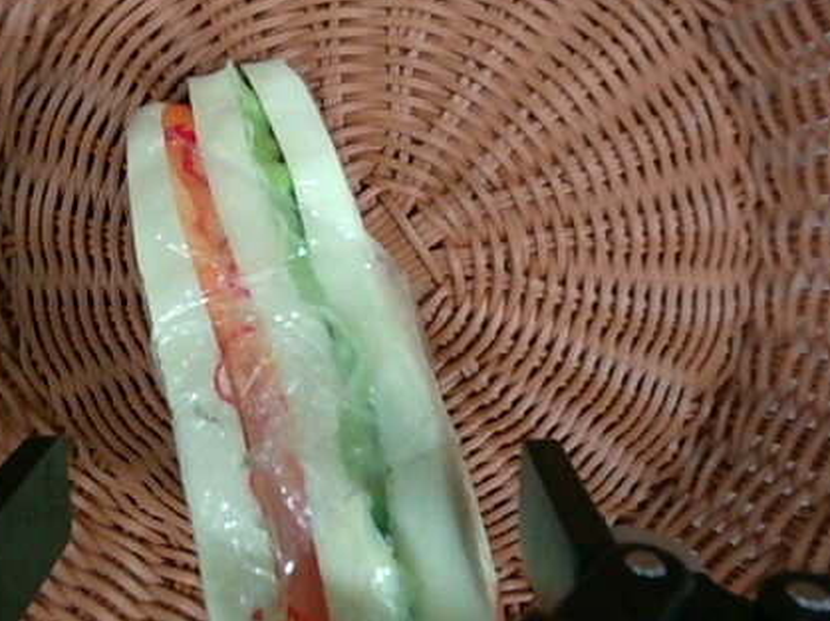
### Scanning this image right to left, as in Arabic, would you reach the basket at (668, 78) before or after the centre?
Before.

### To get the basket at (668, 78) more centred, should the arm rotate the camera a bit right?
Yes.

